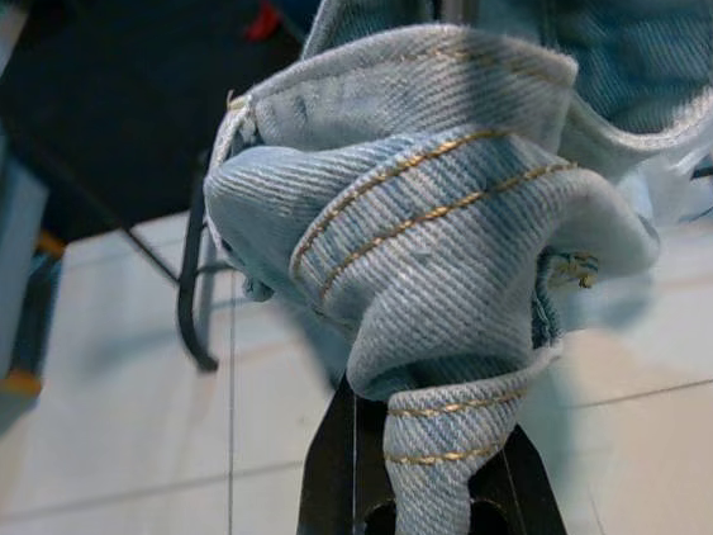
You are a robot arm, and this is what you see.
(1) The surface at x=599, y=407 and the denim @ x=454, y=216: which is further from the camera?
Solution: Looks like the surface at x=599, y=407.
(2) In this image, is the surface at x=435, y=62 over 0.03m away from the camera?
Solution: Yes.
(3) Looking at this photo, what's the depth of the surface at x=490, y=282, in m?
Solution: Roughly 0.060m.
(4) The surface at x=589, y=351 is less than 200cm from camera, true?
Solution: Yes.
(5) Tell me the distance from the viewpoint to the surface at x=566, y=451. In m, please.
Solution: Its depth is about 0.763m.
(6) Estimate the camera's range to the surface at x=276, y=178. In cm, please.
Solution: I'd estimate 7.2cm.
